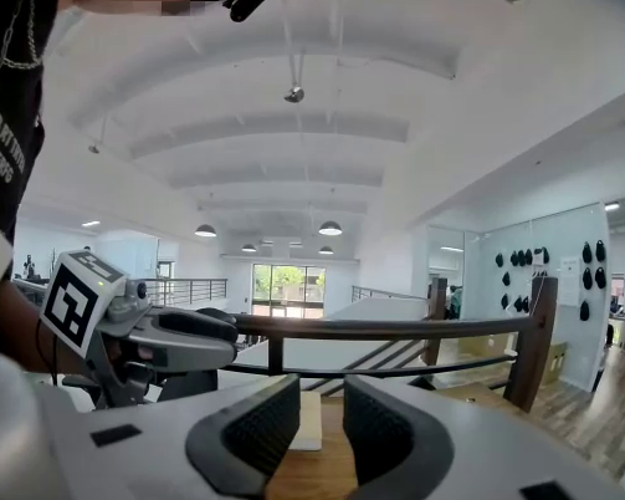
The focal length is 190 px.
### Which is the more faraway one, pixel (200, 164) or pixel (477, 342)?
pixel (200, 164)

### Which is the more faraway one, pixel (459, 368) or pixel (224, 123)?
pixel (224, 123)

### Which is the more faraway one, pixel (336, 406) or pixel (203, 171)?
pixel (203, 171)

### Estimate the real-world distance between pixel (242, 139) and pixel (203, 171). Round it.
roughly 1.5 meters

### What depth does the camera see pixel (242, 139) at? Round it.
roughly 3.2 meters

